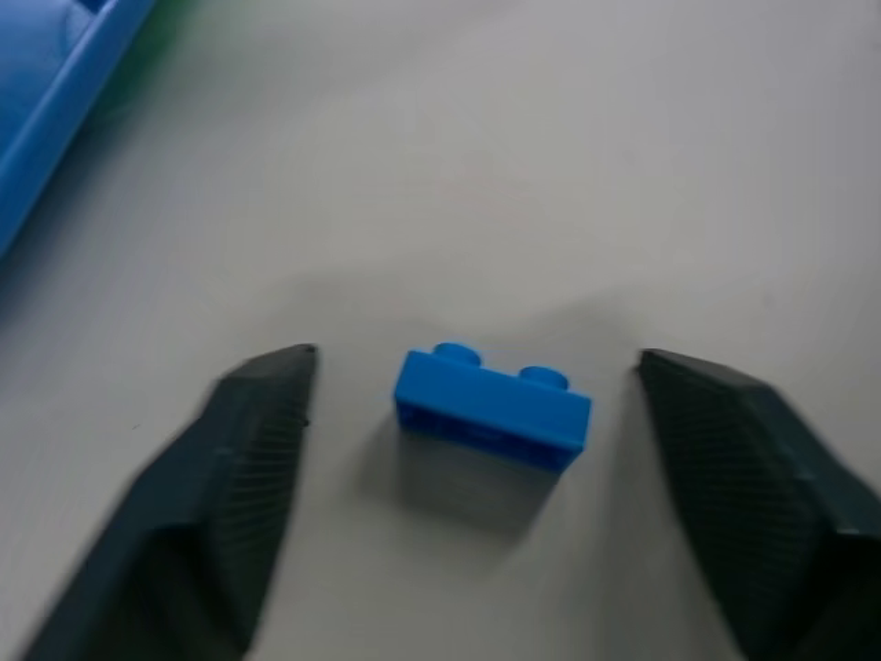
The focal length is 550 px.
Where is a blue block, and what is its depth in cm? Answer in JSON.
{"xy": [525, 416], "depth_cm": 8.5}
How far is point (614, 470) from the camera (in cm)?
9.6
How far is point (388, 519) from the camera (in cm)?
9.4
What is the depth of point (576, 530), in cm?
9.2
